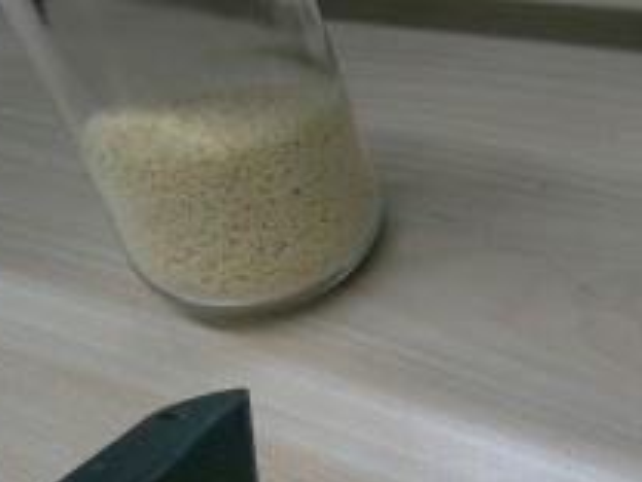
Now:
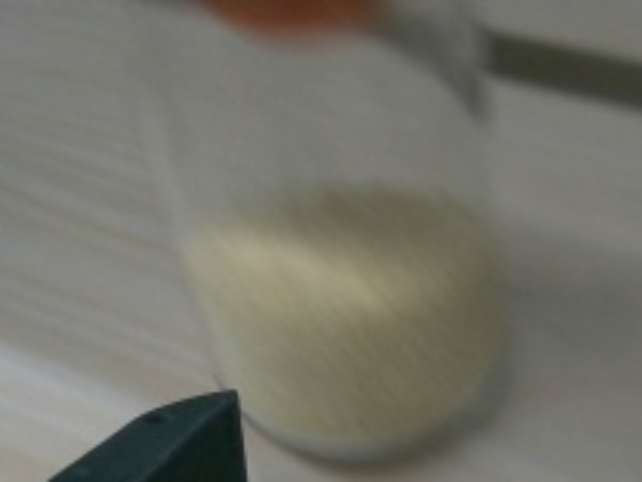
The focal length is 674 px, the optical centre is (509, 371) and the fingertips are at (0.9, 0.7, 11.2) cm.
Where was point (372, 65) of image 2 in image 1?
out of view
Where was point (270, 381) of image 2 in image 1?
[158, 243]
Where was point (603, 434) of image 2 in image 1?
[473, 291]
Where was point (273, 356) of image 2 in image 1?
[160, 222]
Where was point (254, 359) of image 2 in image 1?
[144, 225]
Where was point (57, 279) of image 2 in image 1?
[20, 212]
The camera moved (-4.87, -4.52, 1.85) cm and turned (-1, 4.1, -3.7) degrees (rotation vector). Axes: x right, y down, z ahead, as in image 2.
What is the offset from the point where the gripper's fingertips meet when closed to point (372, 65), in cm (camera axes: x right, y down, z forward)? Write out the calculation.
Match in image 1: out of view, so can't triangulate
Estimated depth ≈ 14.3 cm
Right of the camera = (x - centre x) · depth / focal length = (372 - 509) · 14.3 / 674 = -2.9 cm
Down from the camera = (y - centre y) · depth / focal length = (65 - 371) · 14.3 / 674 = -6.5 cm
Offset = (right, down, depth) - fingertips = (-2.9, -6.5, 14.3) - (0.9, 0.7, 11.2) = (-3.8, -7.2, 3.1) cm
If I closed now, would that point be between the fingertips? no
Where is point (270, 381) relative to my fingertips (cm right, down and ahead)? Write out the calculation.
Match in image 1: (158, 243)
Lens distortion: small
With the camera's turn undone = (158, 243) rotated by (1, -4.1, 3.7) degrees = (103, 200)
Shift in y = 200 - 381 = -181 px
Pixels from centre = 200 - 371 = -171 px
Depth = (focal length · move down - pixels from centre · move ahead) / shift = (674 · (-4.52) - (-171) · 1.85) / (-181) = (-3046.48 - (-316.35)) / (-181) = -2730.13 / (-181) = 15.1 cm
Right of the camera = (x - centre x) · depth / focal length = (270 - 509) · 15.1 / 674 = -5.4 cm
Down from the camera = (y - centre y) · depth / focal length = (381 - 371) · 15.1 / 674 = 0.2 cm
Offset = (right, down, depth) - fingertips = (-5.4, 0.2, 15.1) - (0.9, 0.7, 11.2) = (-6.3, -0.5, 3.9) cm
If I closed now, would that point be between the fingertips? no
